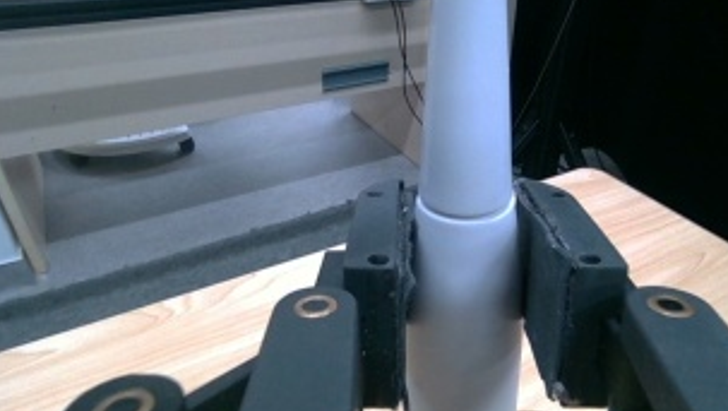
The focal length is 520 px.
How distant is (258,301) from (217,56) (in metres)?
0.992

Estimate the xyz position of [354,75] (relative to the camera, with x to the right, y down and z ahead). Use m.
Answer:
(-0.025, -0.371, 1.488)

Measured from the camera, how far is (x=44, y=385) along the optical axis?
374mm

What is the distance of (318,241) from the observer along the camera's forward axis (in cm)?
144.5

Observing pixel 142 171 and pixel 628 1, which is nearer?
pixel 628 1

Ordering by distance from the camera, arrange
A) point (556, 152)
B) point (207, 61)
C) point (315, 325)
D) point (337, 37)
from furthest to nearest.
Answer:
point (556, 152) > point (337, 37) > point (207, 61) > point (315, 325)

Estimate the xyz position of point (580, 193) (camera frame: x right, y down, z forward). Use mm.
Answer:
(245, -14, 573)

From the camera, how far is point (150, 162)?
1800 mm

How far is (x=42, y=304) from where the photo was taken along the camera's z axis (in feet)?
4.132

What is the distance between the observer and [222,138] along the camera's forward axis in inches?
76.48

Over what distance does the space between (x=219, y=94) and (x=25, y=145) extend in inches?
16.95

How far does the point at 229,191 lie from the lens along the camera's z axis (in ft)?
5.421

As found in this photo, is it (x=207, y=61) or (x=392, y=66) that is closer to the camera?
(x=207, y=61)

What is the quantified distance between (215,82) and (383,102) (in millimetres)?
714

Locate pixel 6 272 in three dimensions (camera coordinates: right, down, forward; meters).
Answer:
(-0.857, 0.161, 1.324)

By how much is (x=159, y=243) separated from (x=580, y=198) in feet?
3.872

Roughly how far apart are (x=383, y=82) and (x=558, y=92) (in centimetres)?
50.5

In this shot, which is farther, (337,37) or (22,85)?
(337,37)

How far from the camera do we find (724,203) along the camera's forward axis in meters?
1.094

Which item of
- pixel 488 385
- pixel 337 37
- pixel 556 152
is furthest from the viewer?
pixel 556 152

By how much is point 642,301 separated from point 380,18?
146.5 cm

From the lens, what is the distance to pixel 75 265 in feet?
4.501

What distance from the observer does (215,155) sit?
6.009ft
